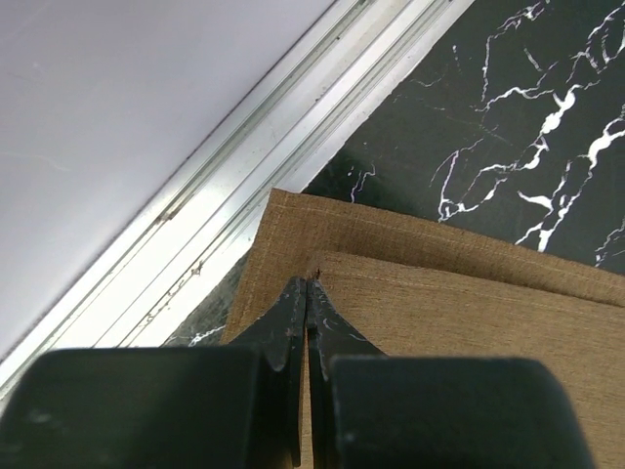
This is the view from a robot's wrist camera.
Query: Estimate the camera's range to the point at <531, 324>. Measure in cm. No need to be exact.
Result: 23 centimetres.
Query: How far apart, point to point, are the point at <198, 451> and the point at <358, 68>? Measure in cm. No need to be exact.
Result: 22 centimetres.
Query: Quick one: depth of the point at <552, 126>? Measure in cm. No need to be exact.
Result: 22 centimetres.
Query: Compare the point at <320, 78> with the point at <198, 451>: which one is closer to the camera?
Result: The point at <198, 451>.
Query: Find the depth of the point at <321, 170>. Measure in cm. No need to be exact.
Result: 21 centimetres.
Query: distance from camera to the point at <521, 342>? Measure in cm. No need to be exact.
Result: 23 centimetres.
